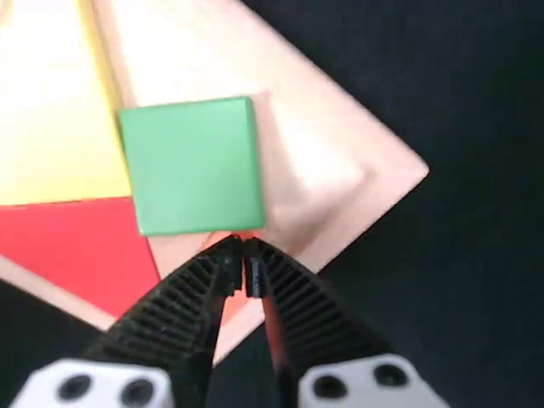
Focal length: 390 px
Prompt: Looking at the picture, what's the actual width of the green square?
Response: 1.6 inches

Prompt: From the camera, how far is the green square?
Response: 4.6 inches

